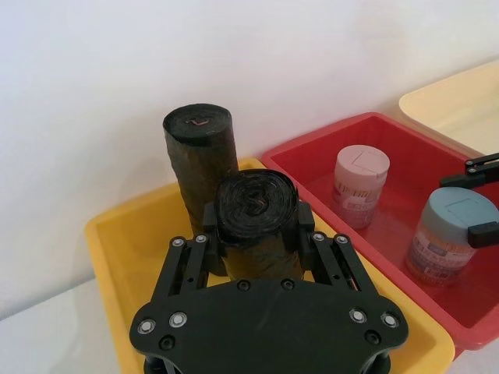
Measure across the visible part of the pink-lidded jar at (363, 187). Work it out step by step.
Real size ~ 4.6 cm
Opposite edges: (334, 180), (380, 192)
Size in the image = sqrt((380 - 334)**2 + (192 - 180)**2) = 48 px
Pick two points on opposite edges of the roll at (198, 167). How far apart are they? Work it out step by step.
Real size ~ 4.6 cm
Opposite edges: (174, 172), (236, 161)
Size in the image = sqrt((236 - 174)**2 + (172 - 161)**2) = 63 px
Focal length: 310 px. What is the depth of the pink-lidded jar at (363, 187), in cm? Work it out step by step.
Distance = focal length * real size / size in the image = 310 * 4.6 / 48 = 29.7 cm
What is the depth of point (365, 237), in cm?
33.7
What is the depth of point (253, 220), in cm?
15.6
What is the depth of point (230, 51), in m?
0.263
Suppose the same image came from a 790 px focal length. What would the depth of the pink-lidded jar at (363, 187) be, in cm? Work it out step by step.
Distance = focal length * real size / size in the image = 790 * 4.6 / 48 = 75.7 cm
